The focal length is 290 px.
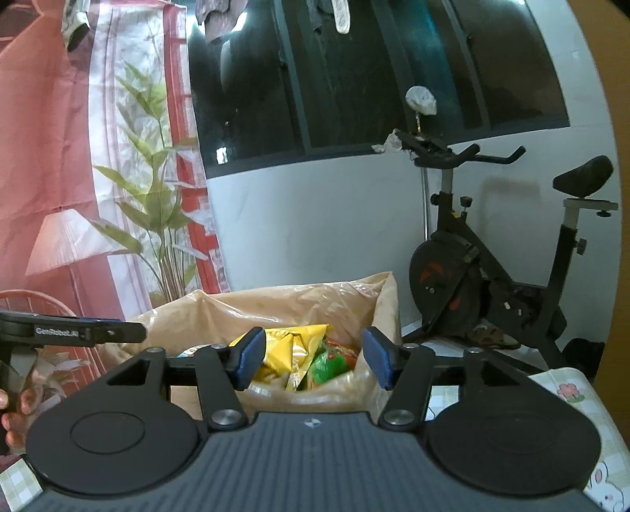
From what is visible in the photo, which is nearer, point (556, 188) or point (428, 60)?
point (556, 188)

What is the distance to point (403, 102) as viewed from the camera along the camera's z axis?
5.102 ft

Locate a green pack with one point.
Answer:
[329,365]

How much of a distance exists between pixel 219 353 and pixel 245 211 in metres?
1.158

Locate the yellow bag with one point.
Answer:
(292, 346)

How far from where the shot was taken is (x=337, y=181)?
1.362m

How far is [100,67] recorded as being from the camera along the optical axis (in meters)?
0.505

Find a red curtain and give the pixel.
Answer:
(58, 157)

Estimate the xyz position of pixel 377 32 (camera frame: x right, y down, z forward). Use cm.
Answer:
(43.3, -150.0, 147.0)

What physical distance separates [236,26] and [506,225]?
4.560 feet

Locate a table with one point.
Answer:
(567, 394)

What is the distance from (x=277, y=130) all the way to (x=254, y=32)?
64.5 centimetres

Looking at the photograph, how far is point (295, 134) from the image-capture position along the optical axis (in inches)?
55.85

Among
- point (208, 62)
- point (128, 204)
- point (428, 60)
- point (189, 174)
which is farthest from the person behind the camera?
point (428, 60)

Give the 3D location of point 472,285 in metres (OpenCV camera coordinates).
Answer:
(0.671, 0.106, 1.096)

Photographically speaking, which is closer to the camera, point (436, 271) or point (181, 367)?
point (181, 367)

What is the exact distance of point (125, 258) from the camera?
0.623m

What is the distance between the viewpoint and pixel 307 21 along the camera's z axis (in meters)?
1.363

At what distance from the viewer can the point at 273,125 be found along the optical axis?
4.532ft

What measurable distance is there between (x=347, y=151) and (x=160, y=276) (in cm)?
112.2

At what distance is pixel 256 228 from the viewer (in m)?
1.227

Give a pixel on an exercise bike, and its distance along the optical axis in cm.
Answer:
(472, 276), 108.4 cm
